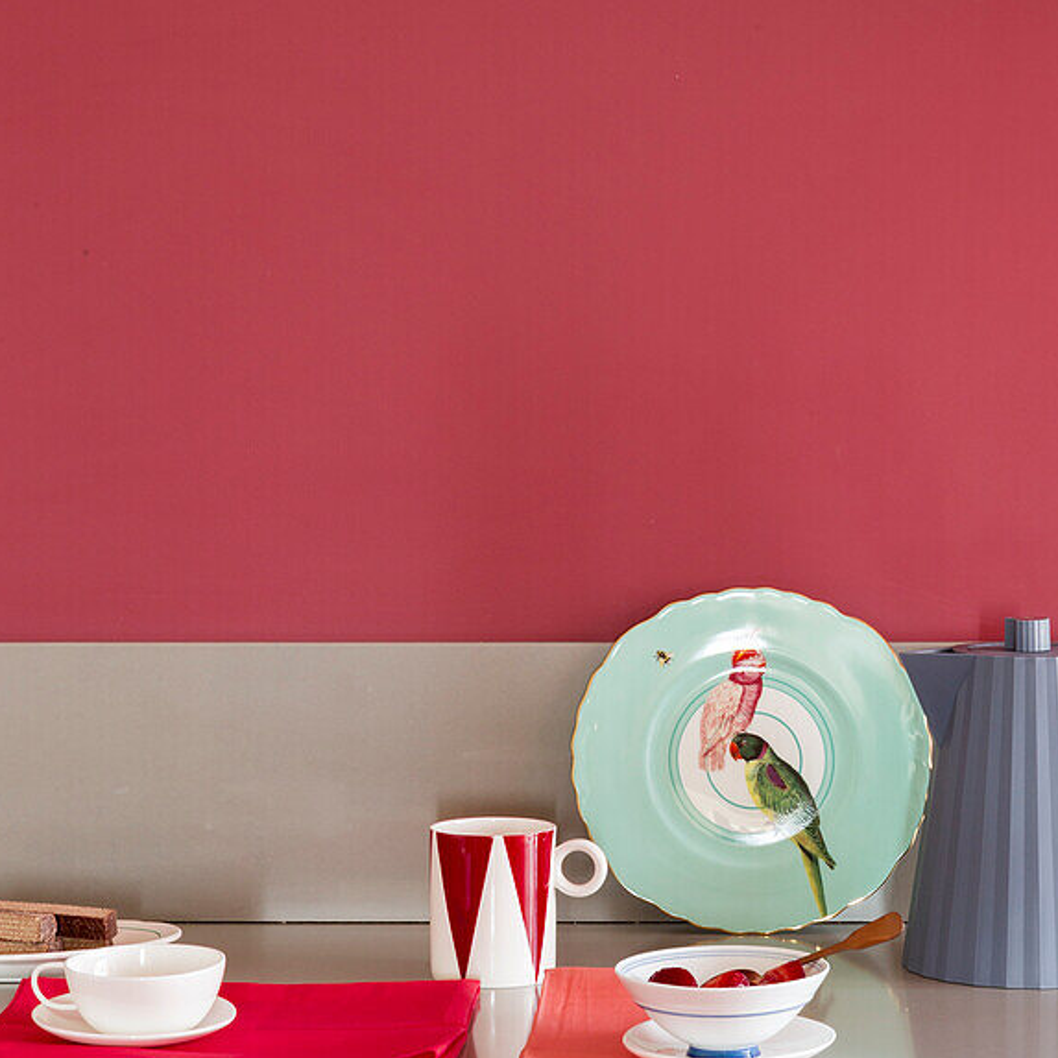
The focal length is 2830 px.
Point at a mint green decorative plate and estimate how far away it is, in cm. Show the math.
Position in the image: (750, 759)
Edge pixels: (575, 739), (925, 780)
Apparent span = √((925 − 575)² + (780 − 739)²) = 352 px
True span ≈ 24.8 cm
Depth = focal length × true span ÷ apparent span = 2830 × 24.8 ÷ 352 = 199.4 cm
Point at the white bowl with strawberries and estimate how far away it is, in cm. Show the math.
Position in the image: (722, 990)
Edge pixels: (626, 992), (817, 990)
Apparent span = √((817 − 626)² + (992 − 990)²) = 191 px
True span ≈ 11.1 cm
Depth = focal length × true span ÷ apparent span = 2830 × 11.1 ÷ 191 = 164.5 cm
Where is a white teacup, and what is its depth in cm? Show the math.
Position in the image: (137, 986)
Edge pixels: (36, 992), (220, 983)
Apparent span = √((220 − 36)² + (992 − 983)²) = 184 px
True span ≈ 11.0 cm
Depth = focal length × true span ÷ apparent span = 2830 × 11.0 ÷ 184 = 169.2 cm
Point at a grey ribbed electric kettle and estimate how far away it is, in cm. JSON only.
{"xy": [1045, 811], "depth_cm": 185.0}
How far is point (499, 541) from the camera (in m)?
2.088
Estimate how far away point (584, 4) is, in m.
2.108
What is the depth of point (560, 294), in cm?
210.0
